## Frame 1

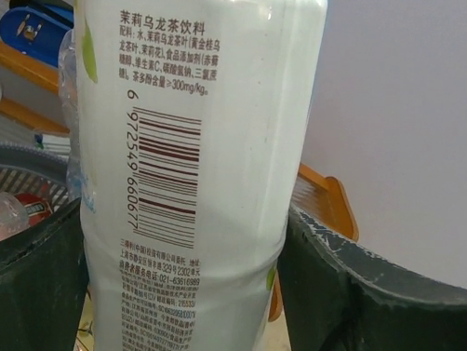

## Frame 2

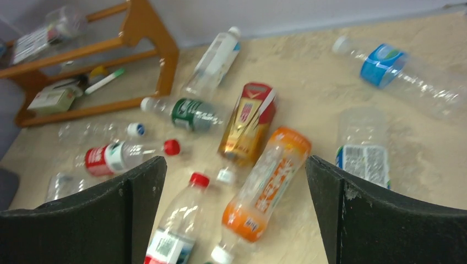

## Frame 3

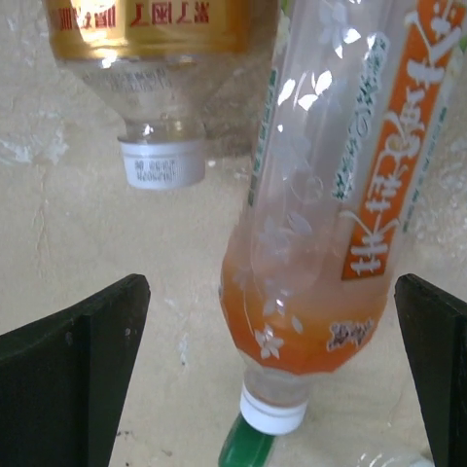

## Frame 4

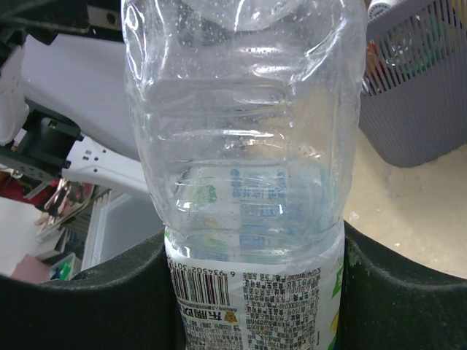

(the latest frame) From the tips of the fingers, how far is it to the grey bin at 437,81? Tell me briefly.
316 mm from the fingertips.
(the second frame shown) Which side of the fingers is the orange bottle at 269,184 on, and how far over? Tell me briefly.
Roughly 47 mm right.
